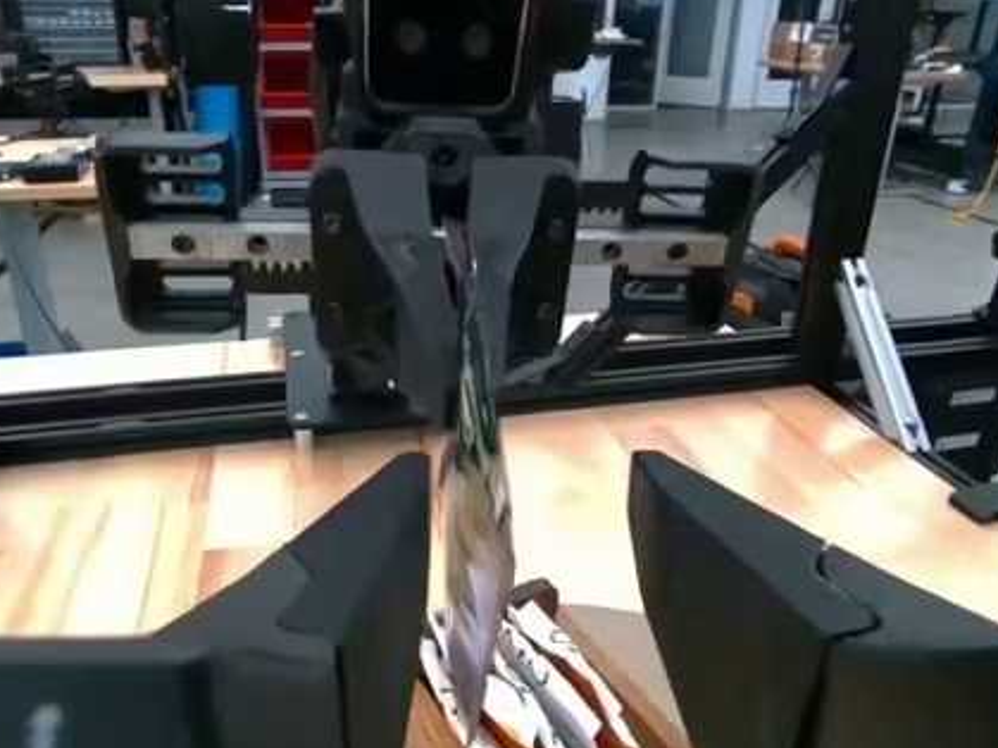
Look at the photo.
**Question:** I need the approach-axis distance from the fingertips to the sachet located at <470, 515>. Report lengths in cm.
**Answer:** 1.6 centimeters

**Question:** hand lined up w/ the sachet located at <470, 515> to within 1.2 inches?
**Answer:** yes

